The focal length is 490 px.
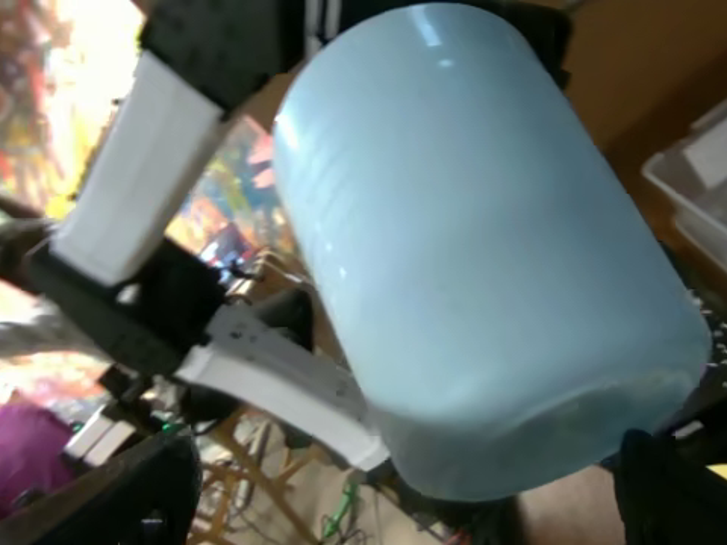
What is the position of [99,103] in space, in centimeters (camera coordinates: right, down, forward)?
(-134.2, -86.4, 261.2)

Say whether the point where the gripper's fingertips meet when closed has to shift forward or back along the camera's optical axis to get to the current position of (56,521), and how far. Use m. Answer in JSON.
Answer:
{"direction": "back", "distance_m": 0.032}

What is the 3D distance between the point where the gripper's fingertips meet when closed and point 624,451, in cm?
4.1

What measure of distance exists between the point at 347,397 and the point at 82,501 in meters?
0.389

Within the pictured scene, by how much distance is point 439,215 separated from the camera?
8.8 cm

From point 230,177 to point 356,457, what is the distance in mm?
2624

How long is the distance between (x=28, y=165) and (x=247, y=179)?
1167mm

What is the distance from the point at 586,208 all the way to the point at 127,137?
0.920 ft

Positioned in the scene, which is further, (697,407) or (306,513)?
(306,513)

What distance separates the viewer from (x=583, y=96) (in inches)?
31.38

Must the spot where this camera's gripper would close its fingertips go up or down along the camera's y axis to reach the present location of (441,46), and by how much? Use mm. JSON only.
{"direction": "up", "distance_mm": 84}

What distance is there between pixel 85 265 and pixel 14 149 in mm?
3004

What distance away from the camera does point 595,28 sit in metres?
0.745

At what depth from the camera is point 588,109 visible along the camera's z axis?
0.808 meters

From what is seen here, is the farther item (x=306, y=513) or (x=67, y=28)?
(x=67, y=28)

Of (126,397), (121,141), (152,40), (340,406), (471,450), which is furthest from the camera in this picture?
(126,397)

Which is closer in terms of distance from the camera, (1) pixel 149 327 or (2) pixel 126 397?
(1) pixel 149 327

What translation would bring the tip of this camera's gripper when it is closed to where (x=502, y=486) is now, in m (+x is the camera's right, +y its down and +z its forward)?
(0.021, 0.010, 0.005)

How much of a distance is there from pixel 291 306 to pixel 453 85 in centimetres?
206.6

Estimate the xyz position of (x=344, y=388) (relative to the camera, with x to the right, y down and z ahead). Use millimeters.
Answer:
(-16, 106, 452)

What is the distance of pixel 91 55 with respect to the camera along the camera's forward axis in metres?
2.507

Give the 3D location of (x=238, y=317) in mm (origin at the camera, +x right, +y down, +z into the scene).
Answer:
(-107, 39, 436)

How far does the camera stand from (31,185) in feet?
9.389

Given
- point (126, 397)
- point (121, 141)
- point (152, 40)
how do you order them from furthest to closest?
point (126, 397) → point (121, 141) → point (152, 40)

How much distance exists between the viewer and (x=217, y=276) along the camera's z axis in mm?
452

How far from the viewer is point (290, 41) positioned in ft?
0.778

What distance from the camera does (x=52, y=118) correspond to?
2674 mm
